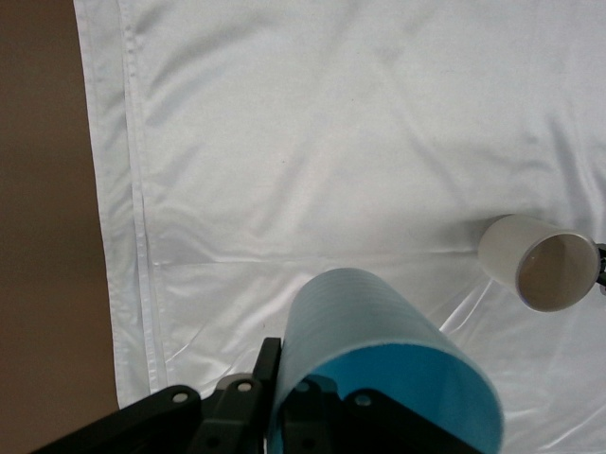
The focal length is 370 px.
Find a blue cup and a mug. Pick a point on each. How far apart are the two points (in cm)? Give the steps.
Blue cup: at (369, 331), depth ≈ 11.5 cm
Mug: at (540, 270), depth ≈ 42.0 cm
Difference across the image ≈ 25.1 cm
Depth difference = 42.0 - 11.5 = 30.5 cm
Total distance = √(difference across the image² + depth difference²) = √(25.1² + 30.5²) = 39.5 cm
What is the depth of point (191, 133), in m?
0.404
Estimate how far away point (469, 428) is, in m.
0.140
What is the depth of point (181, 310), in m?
0.465
